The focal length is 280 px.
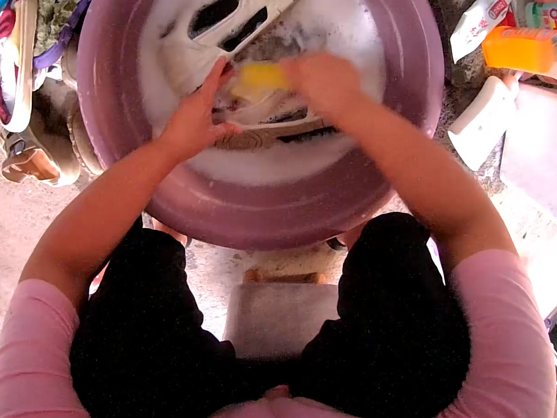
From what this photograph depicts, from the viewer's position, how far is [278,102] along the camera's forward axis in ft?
1.19

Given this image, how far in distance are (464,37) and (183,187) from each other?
0.43 m

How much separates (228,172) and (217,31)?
20.7 centimetres

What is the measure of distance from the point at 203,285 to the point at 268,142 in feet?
1.34

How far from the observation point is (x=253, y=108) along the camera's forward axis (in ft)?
1.16

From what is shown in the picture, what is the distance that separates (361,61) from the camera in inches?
14.24

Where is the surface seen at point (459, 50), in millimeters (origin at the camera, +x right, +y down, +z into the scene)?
(234, -183, 252)

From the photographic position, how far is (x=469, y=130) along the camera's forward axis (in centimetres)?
28.5

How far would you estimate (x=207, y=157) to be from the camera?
41.5 centimetres

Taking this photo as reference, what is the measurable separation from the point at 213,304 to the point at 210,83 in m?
0.55

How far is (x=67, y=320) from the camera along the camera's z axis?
16.3 centimetres

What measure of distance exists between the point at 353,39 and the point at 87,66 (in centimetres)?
36.4

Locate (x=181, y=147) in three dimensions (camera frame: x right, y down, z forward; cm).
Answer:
(-11.2, -7.0, 30.4)

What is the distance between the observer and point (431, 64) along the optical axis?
0.29 m

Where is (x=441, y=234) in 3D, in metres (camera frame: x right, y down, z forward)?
(0.169, 0.031, 0.252)

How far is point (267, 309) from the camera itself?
492mm

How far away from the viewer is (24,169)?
0.38 meters

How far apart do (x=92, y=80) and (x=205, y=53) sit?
0.15 m
